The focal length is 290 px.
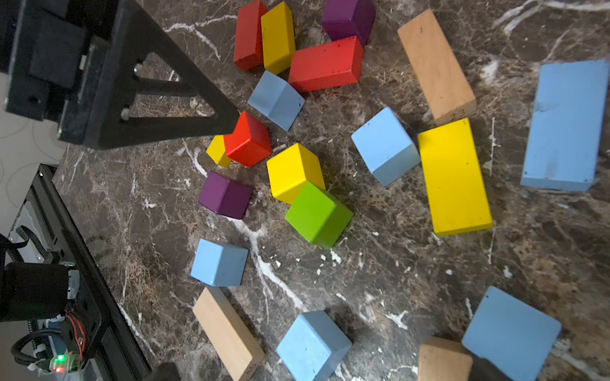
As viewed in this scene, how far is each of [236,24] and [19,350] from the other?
468mm

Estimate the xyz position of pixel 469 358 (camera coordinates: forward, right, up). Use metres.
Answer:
(0.128, 0.077, -0.073)

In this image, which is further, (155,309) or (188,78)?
(155,309)

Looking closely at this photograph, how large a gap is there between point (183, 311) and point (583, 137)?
1.058 feet

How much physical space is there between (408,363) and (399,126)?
0.436 feet

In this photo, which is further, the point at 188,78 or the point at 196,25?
the point at 196,25

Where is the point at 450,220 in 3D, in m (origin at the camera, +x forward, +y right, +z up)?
(0.161, 0.083, -0.016)

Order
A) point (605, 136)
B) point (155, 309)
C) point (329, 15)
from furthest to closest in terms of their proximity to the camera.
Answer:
point (155, 309) > point (329, 15) > point (605, 136)

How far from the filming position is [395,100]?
0.216 meters

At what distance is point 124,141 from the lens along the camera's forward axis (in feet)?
0.517

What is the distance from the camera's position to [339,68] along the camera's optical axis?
0.762 feet

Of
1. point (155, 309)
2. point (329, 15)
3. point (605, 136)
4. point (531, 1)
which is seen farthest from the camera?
point (155, 309)

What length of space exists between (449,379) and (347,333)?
0.074 metres

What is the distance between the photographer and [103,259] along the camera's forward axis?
0.388 metres

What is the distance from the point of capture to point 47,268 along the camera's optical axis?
0.370 meters

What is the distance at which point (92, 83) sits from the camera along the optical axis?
139 mm

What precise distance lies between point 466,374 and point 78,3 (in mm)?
235

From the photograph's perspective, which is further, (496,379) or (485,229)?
(485,229)

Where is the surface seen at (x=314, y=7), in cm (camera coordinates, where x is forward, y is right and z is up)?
(28.7, 1.0, 16.0)

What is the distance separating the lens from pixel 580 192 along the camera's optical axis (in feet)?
0.471

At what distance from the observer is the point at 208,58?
36.4 cm

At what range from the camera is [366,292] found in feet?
0.630

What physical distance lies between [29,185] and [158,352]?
506 millimetres
